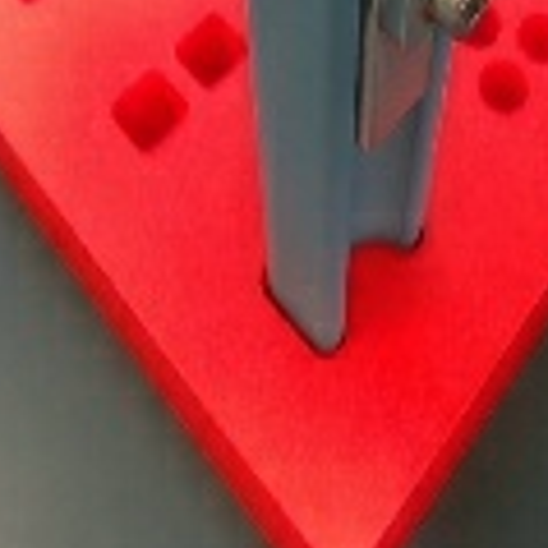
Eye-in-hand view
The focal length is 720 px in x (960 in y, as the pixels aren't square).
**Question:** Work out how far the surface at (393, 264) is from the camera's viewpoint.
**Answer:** about 18.7 cm

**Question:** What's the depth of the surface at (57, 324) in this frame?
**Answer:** about 24.1 cm

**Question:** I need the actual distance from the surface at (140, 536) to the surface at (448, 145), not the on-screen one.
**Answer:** about 12.2 cm

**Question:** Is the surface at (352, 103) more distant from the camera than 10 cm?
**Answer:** yes

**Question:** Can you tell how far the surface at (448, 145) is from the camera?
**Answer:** about 20.0 cm

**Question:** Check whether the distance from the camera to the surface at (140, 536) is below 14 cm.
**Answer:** no

